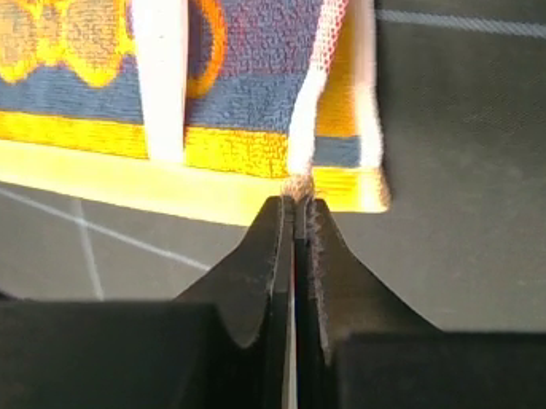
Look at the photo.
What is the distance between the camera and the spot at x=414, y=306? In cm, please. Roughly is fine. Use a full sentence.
The z-distance from the camera to the spot at x=414, y=306 is 20 centimeters.

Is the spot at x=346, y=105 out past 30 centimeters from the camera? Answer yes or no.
no

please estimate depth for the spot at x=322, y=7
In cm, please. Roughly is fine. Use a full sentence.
Along the camera's viewing axis, the spot at x=322, y=7 is 16 centimeters out.

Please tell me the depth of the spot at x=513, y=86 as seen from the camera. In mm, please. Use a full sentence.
From the lens, the spot at x=513, y=86 is about 146 millimeters away.

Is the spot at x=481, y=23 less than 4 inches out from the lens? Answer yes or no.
no

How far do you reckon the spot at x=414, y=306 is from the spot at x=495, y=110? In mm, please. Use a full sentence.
A string stretched from the spot at x=414, y=306 to the spot at x=495, y=110 would measure 74 millimeters.

